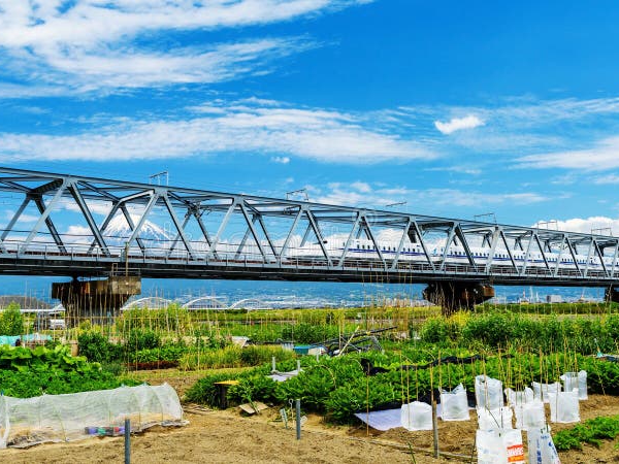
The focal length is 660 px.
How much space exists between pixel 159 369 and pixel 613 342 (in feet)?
51.7

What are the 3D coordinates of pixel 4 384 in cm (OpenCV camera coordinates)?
(-642, 320, 1390)

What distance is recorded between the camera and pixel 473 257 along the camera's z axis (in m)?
67.7

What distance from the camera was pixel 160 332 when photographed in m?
27.0

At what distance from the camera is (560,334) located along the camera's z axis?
913 inches

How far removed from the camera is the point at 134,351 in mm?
24552

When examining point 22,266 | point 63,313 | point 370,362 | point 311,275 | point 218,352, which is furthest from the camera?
point 311,275

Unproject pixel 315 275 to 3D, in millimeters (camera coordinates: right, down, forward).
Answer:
(440, 3423, 51823)

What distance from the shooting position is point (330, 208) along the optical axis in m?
53.4

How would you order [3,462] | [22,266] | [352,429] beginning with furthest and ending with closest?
[22,266] → [352,429] → [3,462]

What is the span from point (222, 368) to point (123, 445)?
12.5 m

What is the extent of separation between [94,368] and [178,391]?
2.63 m

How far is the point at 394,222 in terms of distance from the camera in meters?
62.7

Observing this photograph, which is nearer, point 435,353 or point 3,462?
point 3,462

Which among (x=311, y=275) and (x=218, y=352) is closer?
(x=218, y=352)

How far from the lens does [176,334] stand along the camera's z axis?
89.9 ft

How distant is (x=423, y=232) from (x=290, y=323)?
1407 inches

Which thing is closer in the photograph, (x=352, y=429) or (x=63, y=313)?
(x=352, y=429)

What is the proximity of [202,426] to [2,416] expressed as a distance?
148 inches

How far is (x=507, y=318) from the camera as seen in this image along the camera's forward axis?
25.0 m

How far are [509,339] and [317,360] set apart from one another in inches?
362

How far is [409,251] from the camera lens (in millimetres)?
65518

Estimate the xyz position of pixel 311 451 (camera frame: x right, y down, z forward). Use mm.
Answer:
(24, 3416, 10353)
